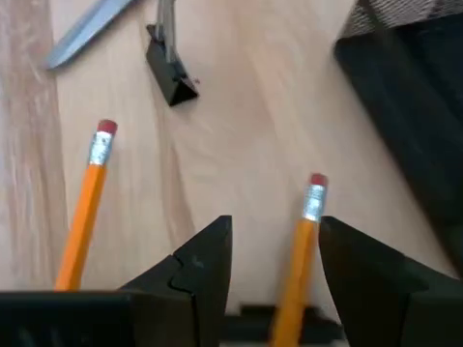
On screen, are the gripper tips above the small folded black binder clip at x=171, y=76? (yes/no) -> No
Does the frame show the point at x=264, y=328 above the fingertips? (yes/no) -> No
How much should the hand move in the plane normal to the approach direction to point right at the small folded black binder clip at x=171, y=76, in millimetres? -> Left by 42 millimetres, then up by 48 millimetres
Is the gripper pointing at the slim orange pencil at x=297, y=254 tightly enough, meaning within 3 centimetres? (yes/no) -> Yes
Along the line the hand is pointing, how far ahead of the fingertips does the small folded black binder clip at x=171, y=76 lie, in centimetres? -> 4.4 centimetres
